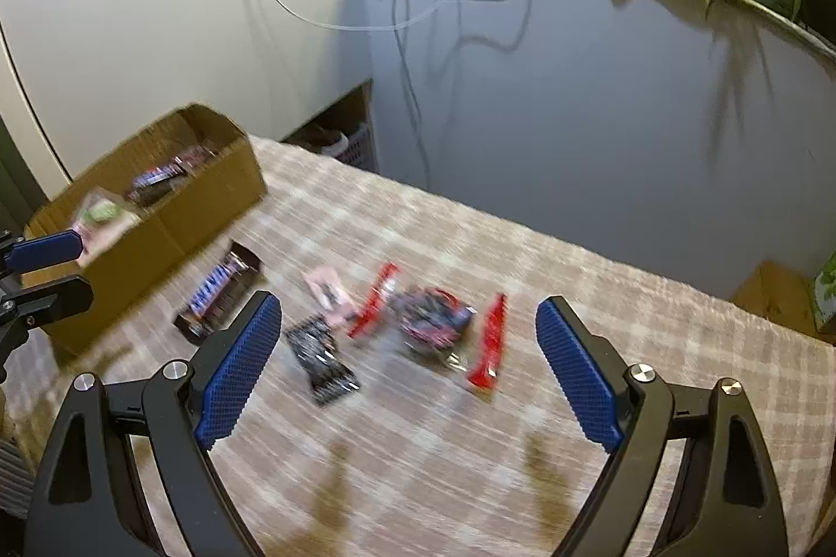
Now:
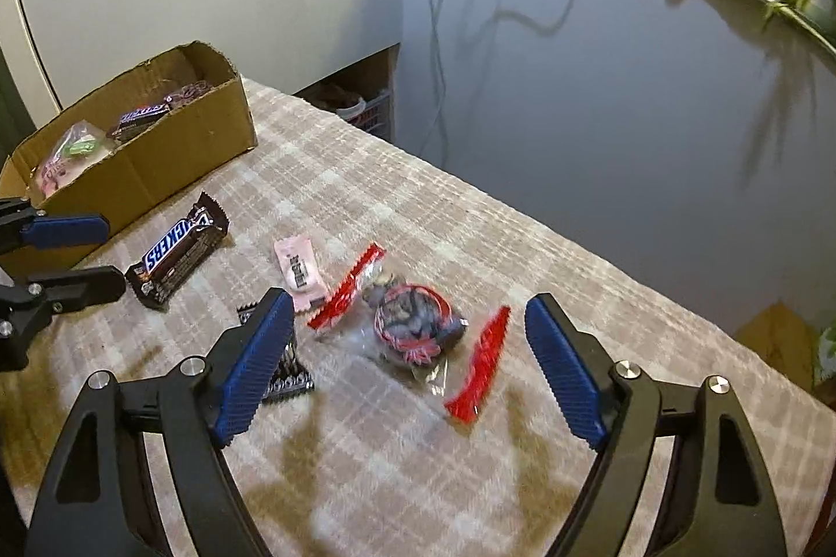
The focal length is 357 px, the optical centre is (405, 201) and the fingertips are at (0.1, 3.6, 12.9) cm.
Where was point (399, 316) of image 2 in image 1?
[420, 313]
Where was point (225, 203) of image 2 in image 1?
[253, 247]
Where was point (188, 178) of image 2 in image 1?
[211, 230]
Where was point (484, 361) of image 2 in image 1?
[492, 338]
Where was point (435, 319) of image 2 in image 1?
[449, 311]
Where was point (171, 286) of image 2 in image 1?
[217, 323]
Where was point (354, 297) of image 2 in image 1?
[381, 308]
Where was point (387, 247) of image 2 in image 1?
[399, 264]
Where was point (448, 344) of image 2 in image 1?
[462, 329]
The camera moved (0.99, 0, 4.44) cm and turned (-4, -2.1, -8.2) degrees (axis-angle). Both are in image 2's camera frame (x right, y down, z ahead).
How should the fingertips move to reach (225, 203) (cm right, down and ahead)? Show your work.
Match in image 1: (253, 247)
Lens distortion: too large to triangulate
Depth ~ 22.8 cm
Right of the camera ~ -12.7 cm
Down from the camera ~ 0.1 cm
From the fingertips = (right, down, depth) - fingertips = (-12.7, 0.1, 22.8) - (0.1, 3.6, 12.9) = (-12.8, -3.5, 9.9) cm
Between the fingers? no
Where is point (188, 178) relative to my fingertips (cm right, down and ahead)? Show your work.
Match in image 1: (211, 230)
Lens distortion: too large to triangulate
Depth ~ 23.6 cm
Right of the camera ~ -16.6 cm
Down from the camera ~ -1.8 cm
From the fingertips = (right, down, depth) - fingertips = (-16.6, -1.8, 23.6) - (0.1, 3.6, 12.9) = (-16.7, -5.4, 10.7) cm
Between the fingers? no
